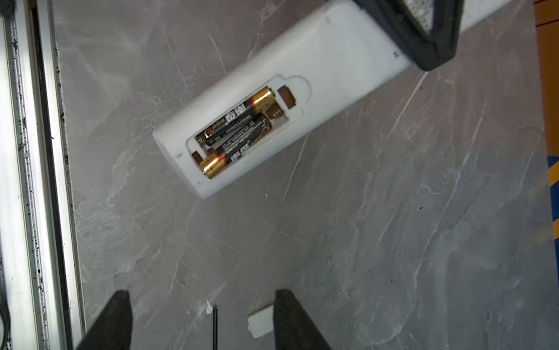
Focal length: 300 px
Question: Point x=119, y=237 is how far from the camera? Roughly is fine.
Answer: 28 cm or so.

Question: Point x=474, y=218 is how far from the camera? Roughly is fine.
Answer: 53 cm or so.

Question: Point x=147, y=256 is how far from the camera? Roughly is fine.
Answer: 29 cm or so.

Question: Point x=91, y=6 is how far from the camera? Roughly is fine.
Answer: 24 cm or so.

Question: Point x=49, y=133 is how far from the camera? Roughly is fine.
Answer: 24 cm or so.

